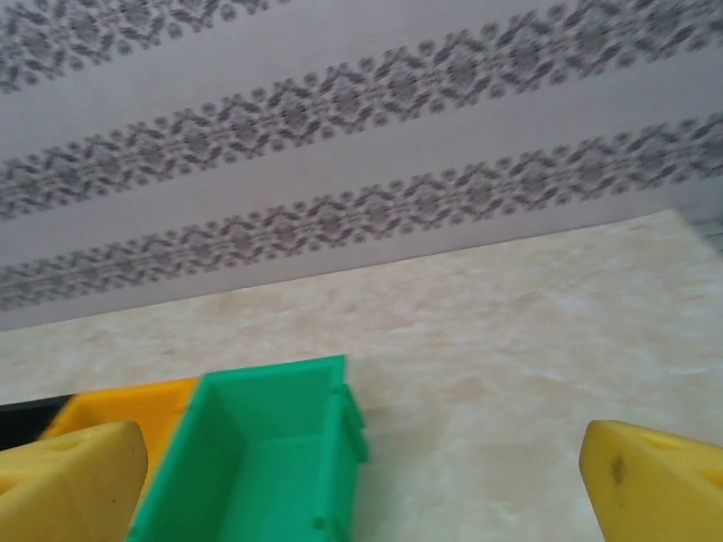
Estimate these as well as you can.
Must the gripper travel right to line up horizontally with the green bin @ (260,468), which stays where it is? No
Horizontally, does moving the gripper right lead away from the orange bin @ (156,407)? Yes
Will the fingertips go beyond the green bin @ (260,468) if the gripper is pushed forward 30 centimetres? Yes
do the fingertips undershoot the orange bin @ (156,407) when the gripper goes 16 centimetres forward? Yes
